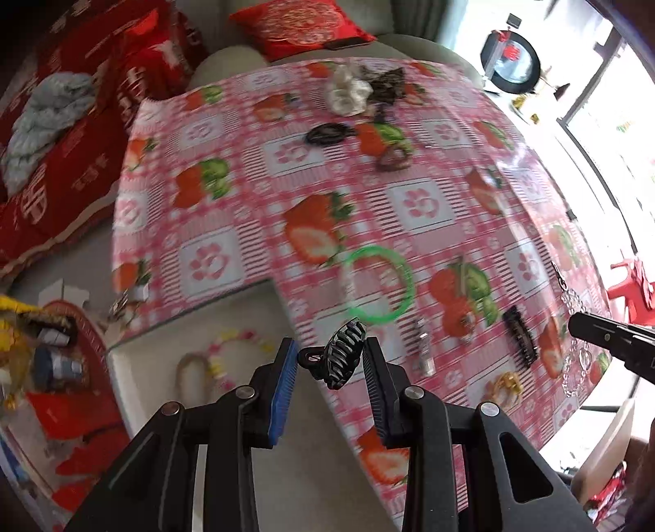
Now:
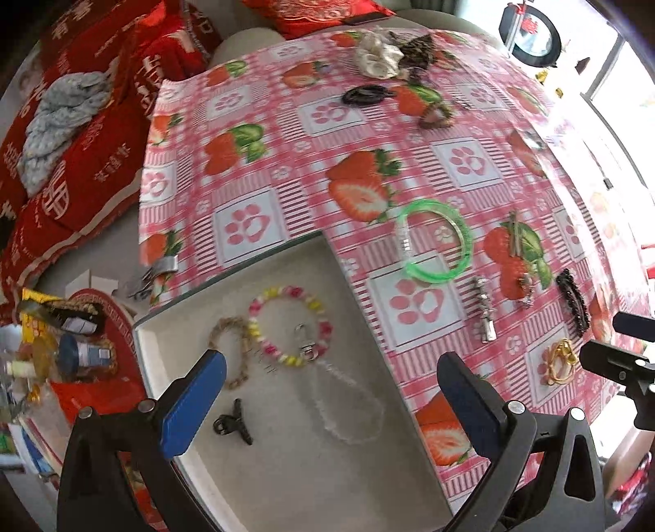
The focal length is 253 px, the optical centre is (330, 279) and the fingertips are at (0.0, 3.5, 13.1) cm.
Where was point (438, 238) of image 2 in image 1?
[383, 281]
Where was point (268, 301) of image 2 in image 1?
[226, 342]
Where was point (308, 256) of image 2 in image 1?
[260, 299]
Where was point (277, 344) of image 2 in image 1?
[234, 380]
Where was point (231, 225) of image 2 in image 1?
[195, 262]
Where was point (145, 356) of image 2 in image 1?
[118, 377]
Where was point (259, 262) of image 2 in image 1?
[216, 303]
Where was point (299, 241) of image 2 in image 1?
[252, 286]
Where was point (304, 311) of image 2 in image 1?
[257, 352]
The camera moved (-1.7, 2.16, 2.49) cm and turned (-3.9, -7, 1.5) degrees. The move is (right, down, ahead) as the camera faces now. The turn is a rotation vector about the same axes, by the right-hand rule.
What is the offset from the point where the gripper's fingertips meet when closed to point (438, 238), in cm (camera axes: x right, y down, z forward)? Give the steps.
In image 1: (383, 281)
Lens distortion: too large to triangulate
Estimated depth ≈ 21.7 cm
Right of the camera ≈ 10.1 cm
Down from the camera ≈ -3.8 cm
From the fingertips = (right, down, depth) - fingertips = (10.1, -3.8, 21.7) - (0.0, 3.5, 13.1) = (10.1, -7.3, 8.6) cm
Would the fingertips close on that exact spot? no
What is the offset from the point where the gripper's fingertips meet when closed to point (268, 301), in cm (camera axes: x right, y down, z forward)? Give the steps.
In image 1: (226, 342)
Lens distortion: too large to triangulate
Estimated depth ≈ 21.0 cm
Right of the camera = (x - centre x) × depth / focal length = (268 - 330) × 21.0 / 253 = -5.1 cm
Down from the camera = (y - centre y) × depth / focal length = (301 - 279) × 21.0 / 253 = 1.8 cm
From the fingertips = (right, down, depth) - fingertips = (-5.1, 1.8, 21.0) - (0.0, 3.5, 13.1) = (-5.1, -1.7, 7.9) cm
Would the fingertips close on that exact spot? no
